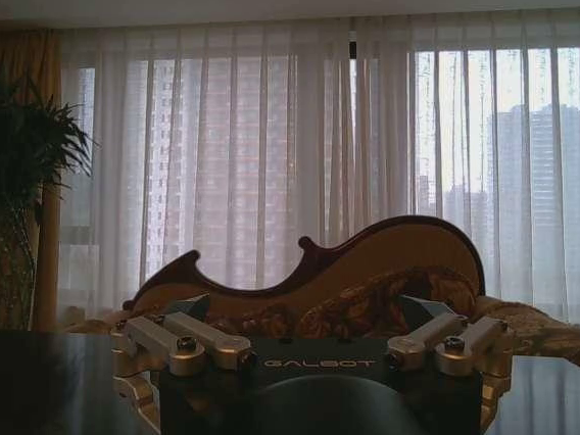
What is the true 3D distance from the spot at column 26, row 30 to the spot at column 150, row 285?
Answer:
196.7 cm
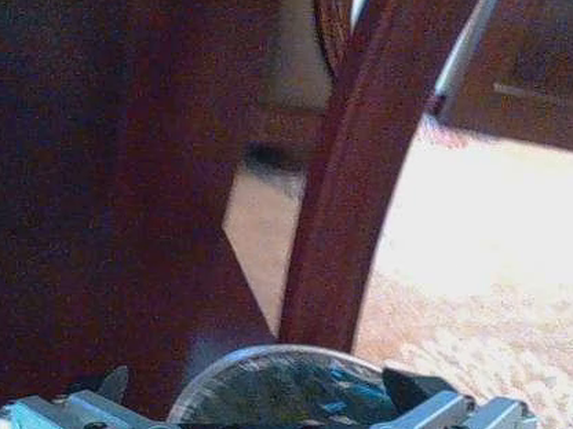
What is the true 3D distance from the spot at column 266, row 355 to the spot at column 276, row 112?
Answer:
84.7 cm
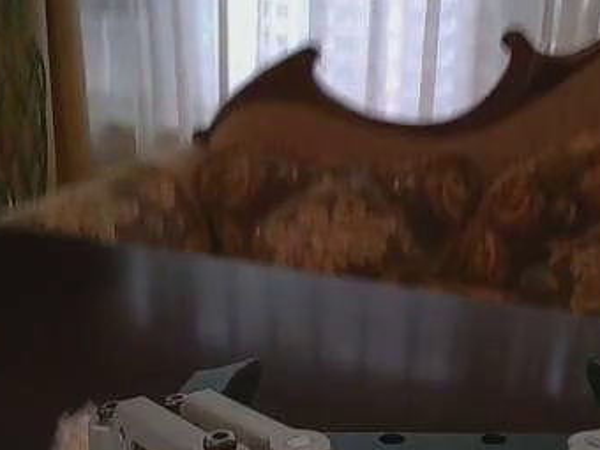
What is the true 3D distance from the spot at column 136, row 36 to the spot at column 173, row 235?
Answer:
134.0 cm
